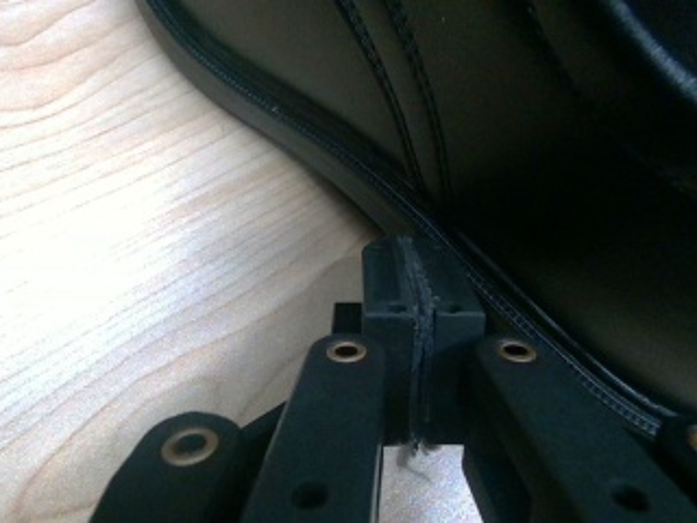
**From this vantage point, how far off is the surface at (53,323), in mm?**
111mm

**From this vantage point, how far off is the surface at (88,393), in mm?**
106mm

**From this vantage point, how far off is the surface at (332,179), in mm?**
125mm

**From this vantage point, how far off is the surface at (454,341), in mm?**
77mm

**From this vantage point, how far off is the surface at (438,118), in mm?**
80mm

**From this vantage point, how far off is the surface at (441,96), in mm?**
76mm

